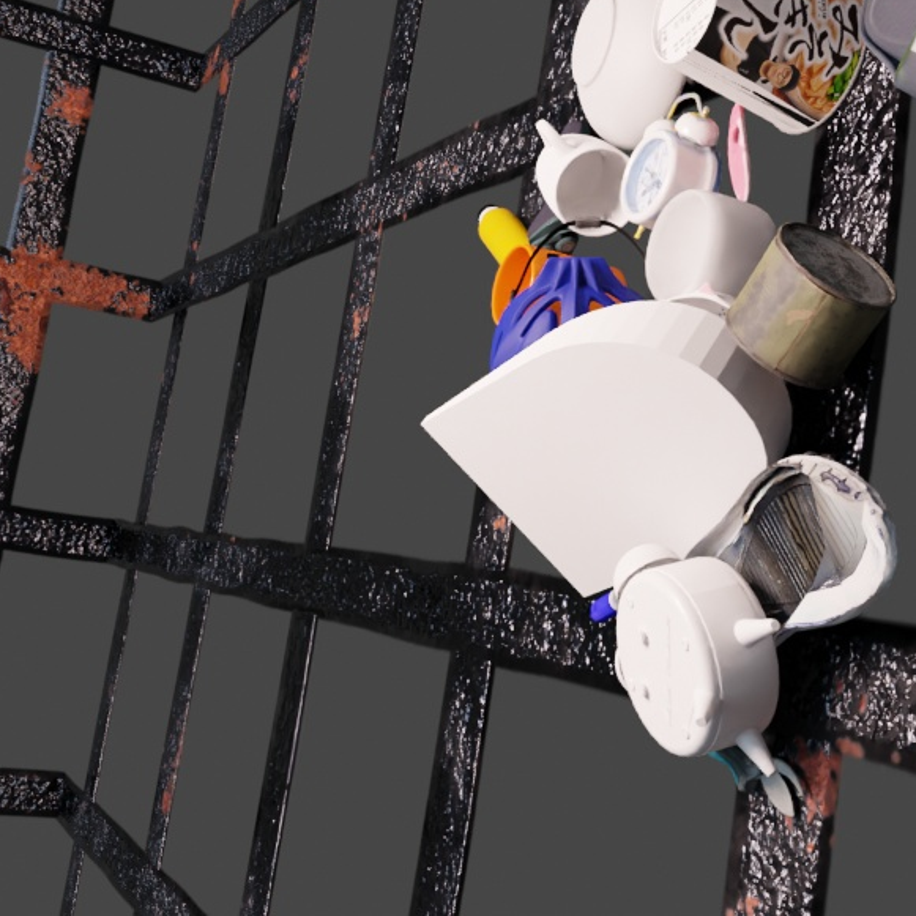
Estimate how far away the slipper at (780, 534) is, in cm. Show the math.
Opposite edges: (875, 490), (763, 613)
True size across the view ≈ 10.9 cm
Size in pixels = √((875 - 763)² + (613 - 490)²) = 166 px
Focal length ≈ 1450 px
Distance from the camera = focal length × true size / size in pixels = 1450 × 10.9 / 166 = 95.2 cm
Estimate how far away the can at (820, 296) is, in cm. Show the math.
Opposite edges: (851, 244), (769, 371)
True size across the view ≈ 10.1 cm
Size in pixels = √((851 - 769)² + (371 - 244)²) = 151 px
Distance from the camera = focal length × true size / size in pixels = 1450 × 10.1 / 151 = 97.0 cm
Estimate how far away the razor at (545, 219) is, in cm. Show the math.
Opposite edges: (572, 117), (562, 254)
True size across the view ≈ 13.2 cm
Size in pixels = √((572 - 562)² + (254 - 117)²) = 137 px
Distance from the camera = focal length × true size / size in pixels = 1450 × 13.2 / 137 = 139.7 cm
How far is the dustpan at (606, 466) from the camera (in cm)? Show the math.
Opposite edges: (487, 497), (716, 304)
True size across the view ≈ 21.9 cm
Size in pixels = √((716 - 487)² + (497 - 304)²) = 299 px
Distance from the camera = focal length × true size / size in pixels = 1450 × 21.9 / 299 = 106.2 cm
